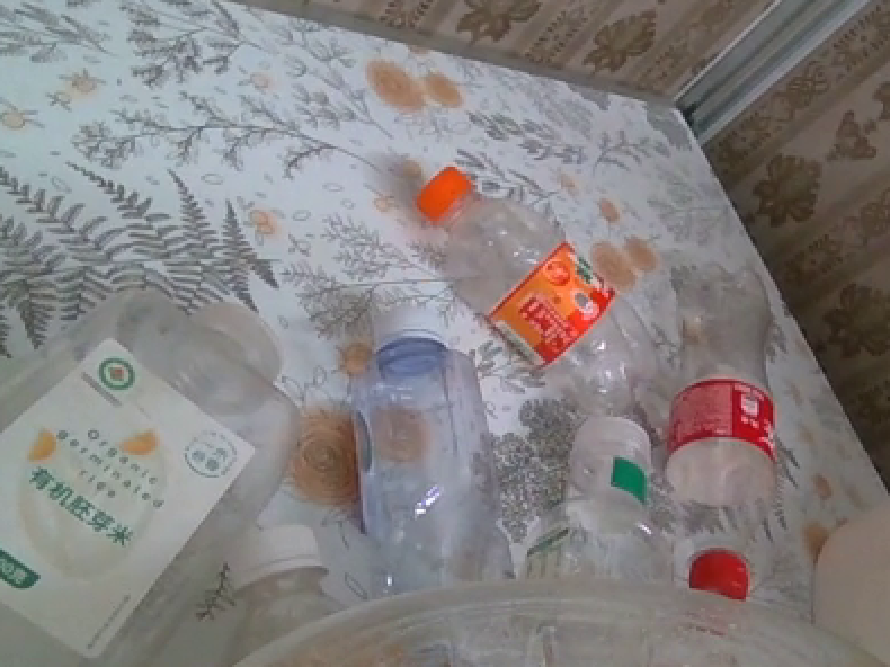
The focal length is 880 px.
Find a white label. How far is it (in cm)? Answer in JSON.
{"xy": [75, 505], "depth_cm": 25.2}
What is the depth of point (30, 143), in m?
0.36
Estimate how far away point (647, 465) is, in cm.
44.0
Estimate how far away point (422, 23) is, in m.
0.61
